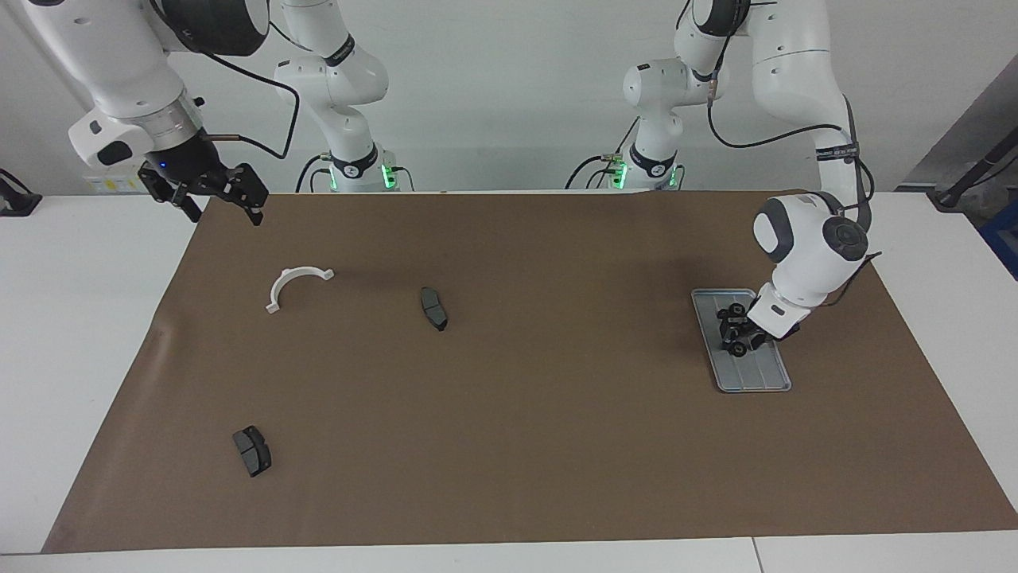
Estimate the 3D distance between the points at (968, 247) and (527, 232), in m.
1.06
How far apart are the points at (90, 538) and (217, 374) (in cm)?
30.1
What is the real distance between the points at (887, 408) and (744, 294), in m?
0.33
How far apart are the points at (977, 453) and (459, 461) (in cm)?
93.9
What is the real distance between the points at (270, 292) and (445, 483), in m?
0.56
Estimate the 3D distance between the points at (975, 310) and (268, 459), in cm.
147.8
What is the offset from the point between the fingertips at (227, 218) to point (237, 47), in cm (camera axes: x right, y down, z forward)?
11.3, -16.6, -17.8
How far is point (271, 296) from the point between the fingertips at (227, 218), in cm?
34.4
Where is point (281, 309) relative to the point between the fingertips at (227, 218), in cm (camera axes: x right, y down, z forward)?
-6.2, 14.8, 30.4
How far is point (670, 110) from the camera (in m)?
1.17
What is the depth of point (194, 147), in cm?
58.5
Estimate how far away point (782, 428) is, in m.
0.90
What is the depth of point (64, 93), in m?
1.62
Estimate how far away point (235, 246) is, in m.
1.13
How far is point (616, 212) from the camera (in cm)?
121.4
